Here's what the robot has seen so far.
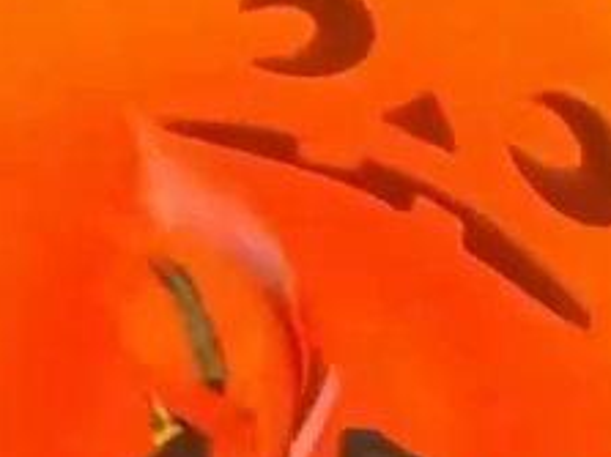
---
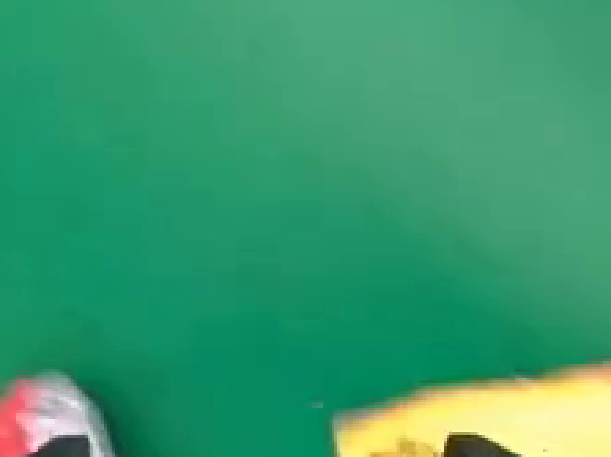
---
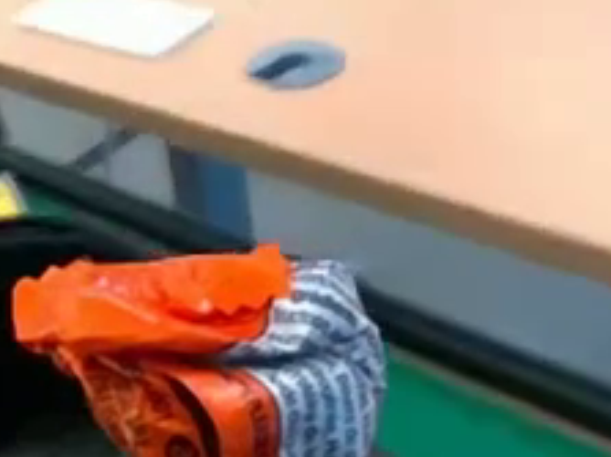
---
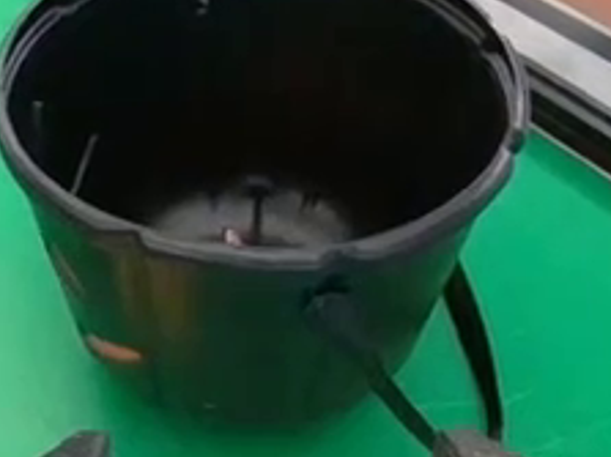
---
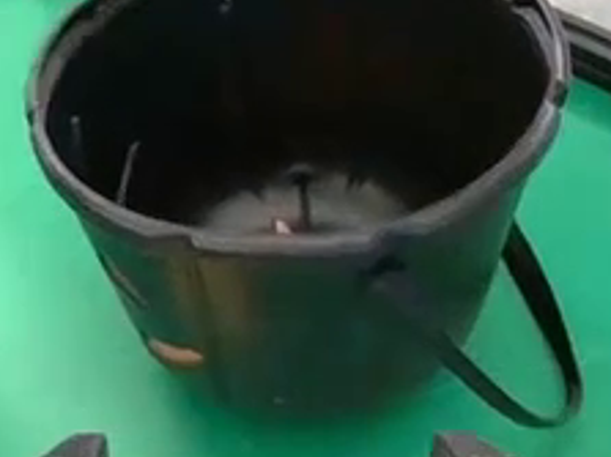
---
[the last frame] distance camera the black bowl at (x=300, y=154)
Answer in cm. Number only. 42.8
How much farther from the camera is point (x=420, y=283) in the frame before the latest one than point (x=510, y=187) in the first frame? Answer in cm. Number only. 6.8
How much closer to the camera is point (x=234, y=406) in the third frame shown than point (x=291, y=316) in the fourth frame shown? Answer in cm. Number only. 19.2
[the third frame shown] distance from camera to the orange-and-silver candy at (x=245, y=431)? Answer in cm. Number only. 7.8
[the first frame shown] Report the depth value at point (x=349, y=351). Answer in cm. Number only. 25.5
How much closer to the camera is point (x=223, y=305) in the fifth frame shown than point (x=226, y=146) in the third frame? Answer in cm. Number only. 36.9
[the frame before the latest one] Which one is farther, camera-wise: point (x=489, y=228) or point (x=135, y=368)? point (x=489, y=228)
